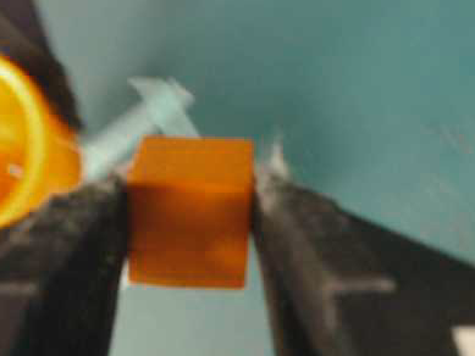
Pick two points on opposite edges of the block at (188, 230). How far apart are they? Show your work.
Real span ≈ 2.9 cm
Edges: (186, 287), (193, 138)
Span in pixels = sqrt((193 - 186)^2 + (287 - 138)^2) = 149 px
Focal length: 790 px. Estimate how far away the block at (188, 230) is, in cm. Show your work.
Distance from the camera = focal length * real span / span in pixels = 790 * 2.9 / 149 = 15.4 cm
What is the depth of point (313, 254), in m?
0.105
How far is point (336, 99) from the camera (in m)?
0.295
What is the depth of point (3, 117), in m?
0.201
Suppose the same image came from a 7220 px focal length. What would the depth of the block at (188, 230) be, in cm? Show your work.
Distance from the camera = focal length * real span / span in pixels = 7220 * 2.9 / 149 = 140.5 cm
